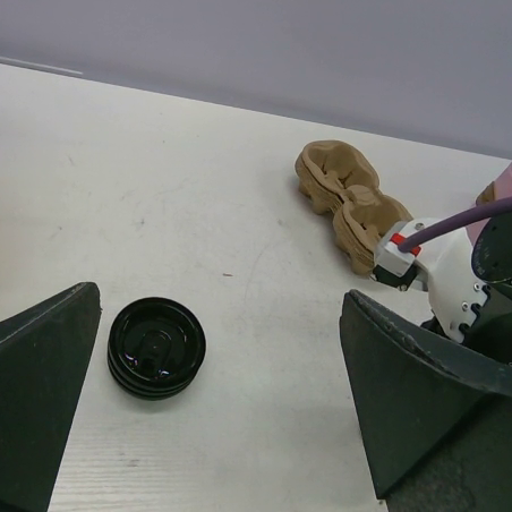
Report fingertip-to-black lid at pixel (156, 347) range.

28.6 centimeters

